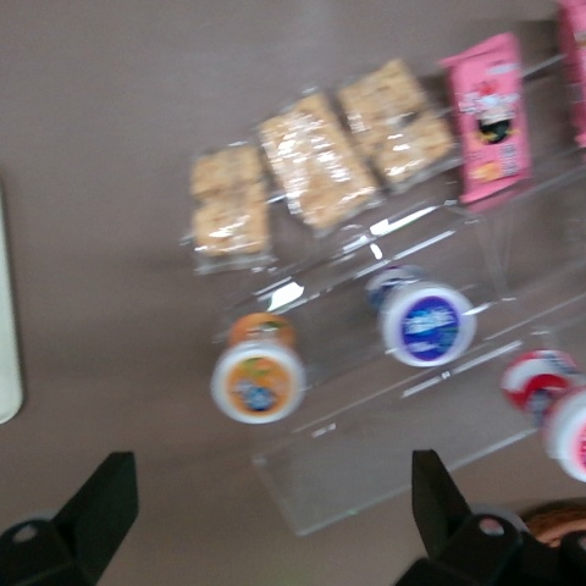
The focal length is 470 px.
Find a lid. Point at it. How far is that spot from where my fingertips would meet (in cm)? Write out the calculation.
Where the fingertips would meet: pixel (278, 455), depth: about 15.5 cm
Lid: pixel (258, 383), depth: about 30.7 cm
Forward = object depth - fingertip depth = 30.7 - 15.5 = 15.2 cm
Right of the fingertips: about -2.3 cm
Down from the fingertips: about 0.5 cm
Total distance = sqrt(forward^2 + right^2 + down^2) = sqrt(15.2^2 + (-2.3)^2 + 0.5^2) = 15.4 cm
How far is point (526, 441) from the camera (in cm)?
53.1
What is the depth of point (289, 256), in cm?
45.9
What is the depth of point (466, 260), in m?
0.471
